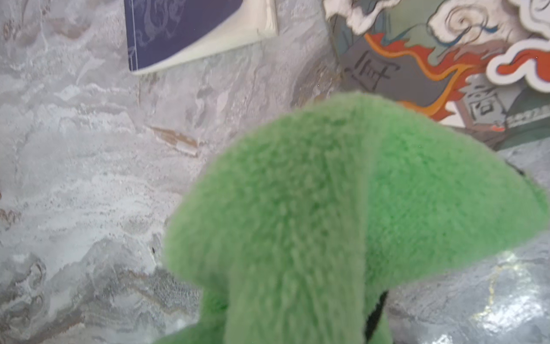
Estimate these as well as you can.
> In this picture, how far from the camera is the point at (173, 89)? Give it in cm. Answer in a sentence.
I'd say 24.3 centimeters.
> What's the z-distance of the point at (424, 313) from the camera? Give it in cm. Tell me briefly.
About 18.1 centimeters.
> Guess how far the point at (19, 284) is from the lens. Give it in cm. Tell me briefly.
Maybe 30.5 centimeters.
